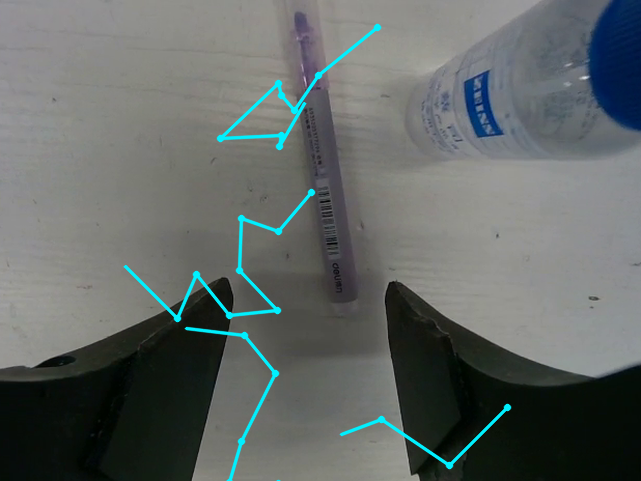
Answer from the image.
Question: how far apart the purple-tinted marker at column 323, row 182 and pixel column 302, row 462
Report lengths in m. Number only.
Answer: 0.122

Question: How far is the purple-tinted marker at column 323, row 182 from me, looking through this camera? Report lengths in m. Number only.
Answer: 0.141

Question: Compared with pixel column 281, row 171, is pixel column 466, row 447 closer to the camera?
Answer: yep

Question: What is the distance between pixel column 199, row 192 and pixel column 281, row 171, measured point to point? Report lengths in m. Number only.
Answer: 0.031

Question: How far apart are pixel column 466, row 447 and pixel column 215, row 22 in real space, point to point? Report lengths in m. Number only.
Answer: 0.143

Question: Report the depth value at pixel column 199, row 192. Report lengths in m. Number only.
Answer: 0.149

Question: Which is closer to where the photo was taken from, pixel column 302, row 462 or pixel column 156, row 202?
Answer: pixel column 156, row 202

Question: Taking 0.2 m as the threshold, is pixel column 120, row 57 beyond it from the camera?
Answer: nope

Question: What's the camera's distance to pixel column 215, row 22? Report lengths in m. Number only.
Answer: 0.138

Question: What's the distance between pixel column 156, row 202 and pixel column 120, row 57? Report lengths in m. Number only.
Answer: 0.050

